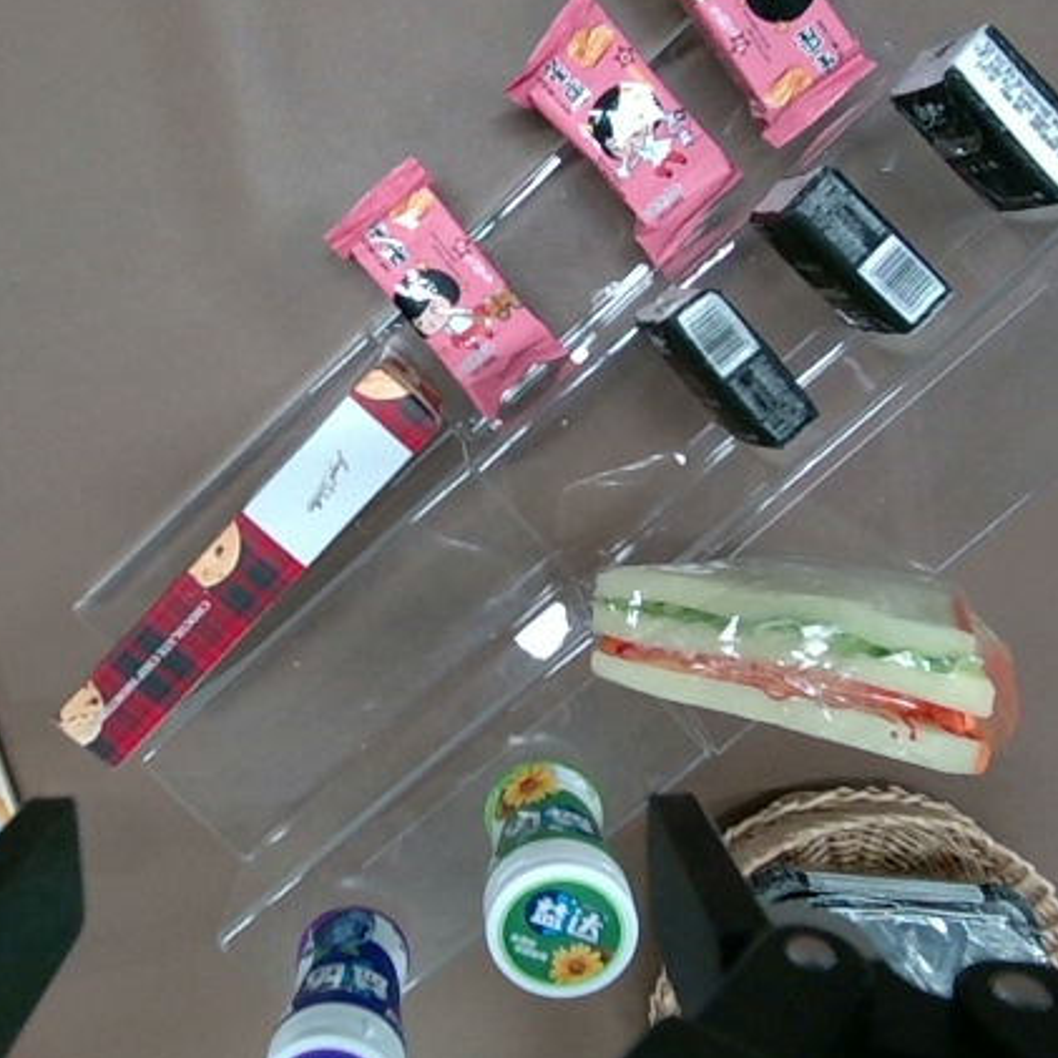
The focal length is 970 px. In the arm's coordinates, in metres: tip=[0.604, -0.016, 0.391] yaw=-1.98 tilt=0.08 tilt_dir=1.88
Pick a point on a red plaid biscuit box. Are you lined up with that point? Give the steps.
Red plaid biscuit box: at (385, 420)
Going straight down, the gripper lands at: (458, 442)
Gap right in the picture ≈ -0.029 m
Gap up in the picture ≈ 0.026 m
Picture right, in the arm's axes = (cos(yaw), sin(yaw)) = (cos(-1.98), sin(-1.98)) = (-0.398, -0.917)
Picture up, in the arm's axes = (-sin(yaw), cos(yaw)) = (0.917, -0.398)
Move = gap right × picture right + gap up × picture up = -0.029 × (-0.398, -0.917) + 0.026 × (0.917, -0.398) = (0.035, 0.016) m
New position = tip + move = (0.604, -0.016) + (0.035, 0.016) = (0.639, 0.000) m
Distance to move = √(0.035² + 0.016²) = 0.038 m
Lined up (within 0.02 m)? 0.038 ≥ 0.02, so no
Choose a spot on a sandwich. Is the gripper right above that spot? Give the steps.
Sandwich: at (878, 659)
Going straight down, the gripper lands at: (458, 442)
Gap right in the picture ≈ 0.146 m
Gap up in the picture ≈ -0.039 m
Picture right, in the arm's axes = (cos(yaw), sin(yaw)) = (cos(-1.98), sin(-1.98)) = (-0.398, -0.917)
Picture up, in the arm's axes = (-sin(yaw), cos(yaw)) = (0.917, -0.398)
Move = gap right × picture right + gap up × picture up = 0.146 × (-0.398, -0.917) + (-0.039) × (0.917, -0.398) = (-0.094, -0.118) m
New position = tip + move = (0.604, -0.016) + (-0.094, -0.118) = (0.510, -0.134) m
Distance to move = √((-0.094)² + (-0.118)²) = 0.151 m
Lined up (within 0.02 m)? 0.151 ≥ 0.02, so no
